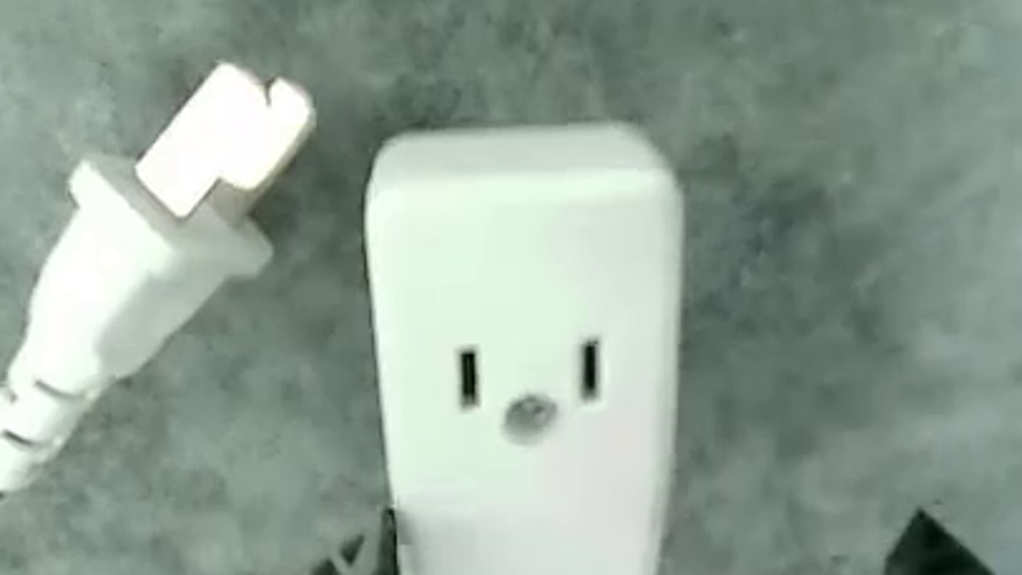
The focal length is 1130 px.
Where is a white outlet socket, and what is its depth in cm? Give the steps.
Location: (523, 357)
Opposite edges: (380, 389), (676, 389)
Span in pixels = 676 - 380 = 296 px
Physical span ≈ 2.8 cm
Depth = focal length · physical span / span in pixels = 1130 · 2.8 / 296 = 10.7 cm
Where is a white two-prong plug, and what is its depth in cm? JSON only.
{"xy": [141, 282], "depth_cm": 11.5}
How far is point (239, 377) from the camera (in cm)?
13.3
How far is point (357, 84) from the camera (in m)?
0.127
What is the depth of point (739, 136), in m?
0.133
